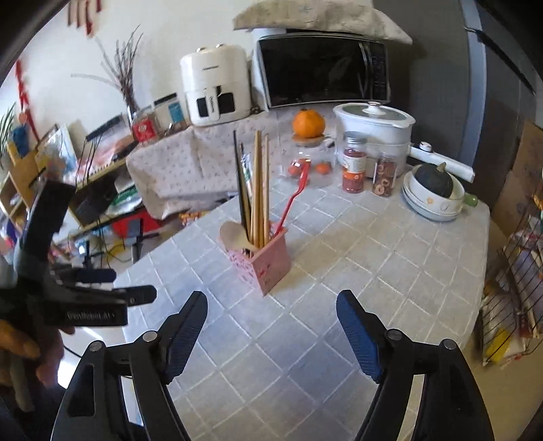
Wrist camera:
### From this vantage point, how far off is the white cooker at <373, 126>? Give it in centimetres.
About 40.2 cm

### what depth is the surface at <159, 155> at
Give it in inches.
About 25.4 in

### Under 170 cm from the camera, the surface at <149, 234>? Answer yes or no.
Yes

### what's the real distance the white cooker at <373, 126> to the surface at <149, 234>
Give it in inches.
About 37.7 in

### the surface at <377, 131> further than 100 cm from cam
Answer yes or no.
No

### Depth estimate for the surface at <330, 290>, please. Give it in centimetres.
About 32.8 cm

